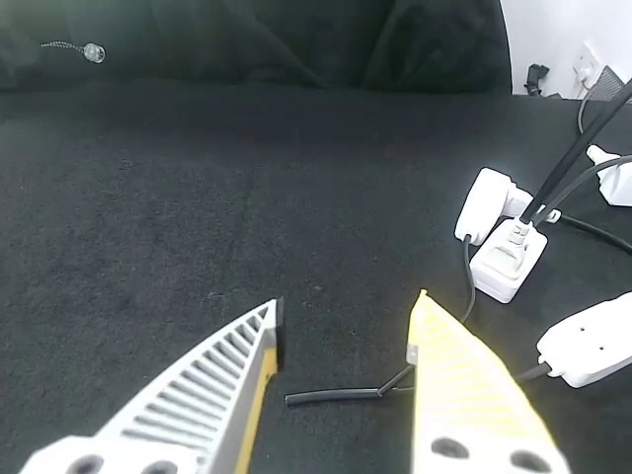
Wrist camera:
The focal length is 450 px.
The black counter at pixel 198,197 is how far from the camera?
A) 317 mm B) 142 mm C) 474 mm D) 212 mm
A)
Which has the larger depth value, the surface at 525,276 or the surface at 524,187?
A) the surface at 525,276 B) the surface at 524,187
B)
From the camera, how far is the surface at 303,114?
A) 198 mm B) 99 mm C) 50 mm D) 396 mm
D)
So is the surface at 17,378 further from the camera than 100 mm, would you say?
A) No B) Yes
B)
Depth reading at the surface at 401,336?
A) 121 mm B) 172 mm C) 246 mm D) 84 mm
C)
